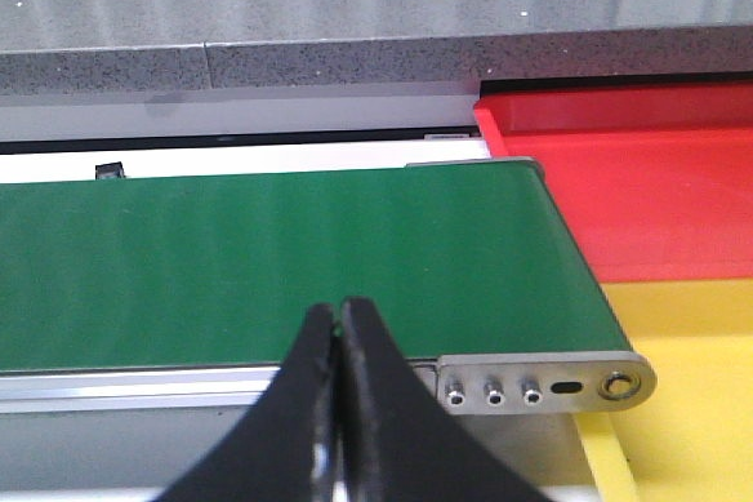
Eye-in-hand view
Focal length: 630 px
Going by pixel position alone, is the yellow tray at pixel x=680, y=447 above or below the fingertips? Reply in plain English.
The yellow tray at pixel x=680, y=447 appears below the fingertips in the camera image.
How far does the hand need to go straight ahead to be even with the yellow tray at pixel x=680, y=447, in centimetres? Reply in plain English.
To be level with the yellow tray at pixel x=680, y=447, the gripper must still advance 12.1 centimetres.
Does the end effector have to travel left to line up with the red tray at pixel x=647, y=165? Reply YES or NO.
NO
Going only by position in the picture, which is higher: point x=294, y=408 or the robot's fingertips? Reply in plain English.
In the picture, the robot's fingertips appear higher than point x=294, y=408.
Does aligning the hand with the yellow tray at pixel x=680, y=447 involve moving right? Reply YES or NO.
YES
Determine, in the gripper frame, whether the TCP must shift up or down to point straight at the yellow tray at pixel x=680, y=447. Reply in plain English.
In gripper coordinates, pointing straight at the yellow tray at pixel x=680, y=447 requires the gripper to move down.
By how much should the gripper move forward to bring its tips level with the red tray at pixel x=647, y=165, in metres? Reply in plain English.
Looking down the gripper's axis, the fingertips are behind the red tray at pixel x=647, y=165 by 0.362 metres.
